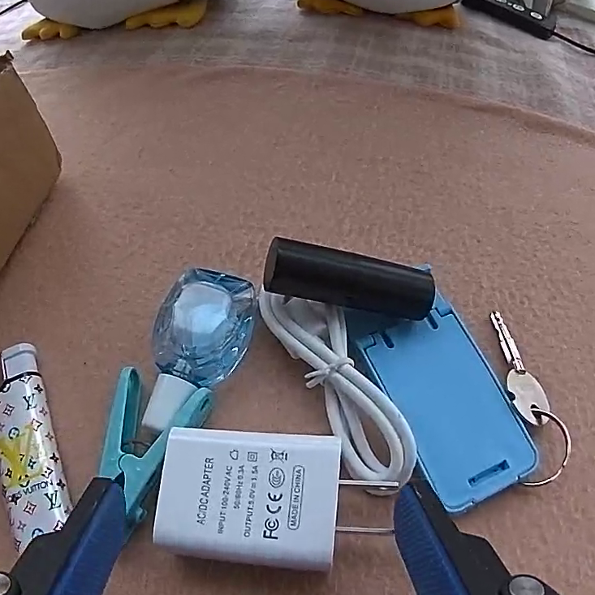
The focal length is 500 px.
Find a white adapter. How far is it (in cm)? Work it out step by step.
Location: (239, 494)
Opposite edges: (159, 488), (336, 504)
Size in pixels = sqrt((336 - 159)^2 + (504 - 488)^2) = 178 px
Actual size: about 4.5 cm
Depth = focal length * actual size / size in pixels = 500 * 4.5 / 178 = 12.6 cm
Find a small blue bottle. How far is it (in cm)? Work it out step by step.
Location: (204, 325)
Opposite edges: (152, 345), (240, 362)
Size in pixels = sqrt((240 - 152)^2 + (362 - 345)^2) = 90 px
Actual size: about 2.9 cm
Depth = focal length * actual size / size in pixels = 500 * 2.9 / 90 = 16.1 cm
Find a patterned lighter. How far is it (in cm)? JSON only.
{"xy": [36, 497], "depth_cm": 13.9}
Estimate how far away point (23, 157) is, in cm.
18.1
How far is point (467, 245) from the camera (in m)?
0.175
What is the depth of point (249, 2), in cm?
28.8
